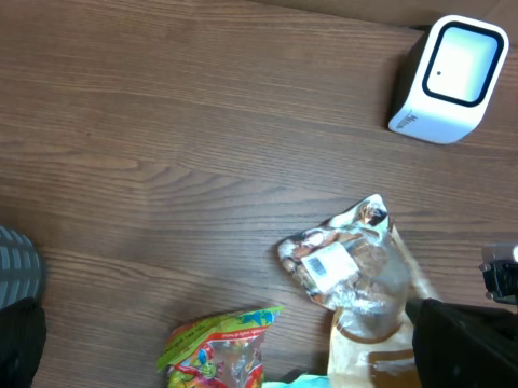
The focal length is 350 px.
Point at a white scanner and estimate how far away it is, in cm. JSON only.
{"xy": [448, 79], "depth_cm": 39.7}
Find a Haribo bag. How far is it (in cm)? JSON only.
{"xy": [218, 350], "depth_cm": 35.6}
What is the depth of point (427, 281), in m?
0.422
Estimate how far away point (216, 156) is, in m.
0.446
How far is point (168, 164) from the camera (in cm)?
44.2
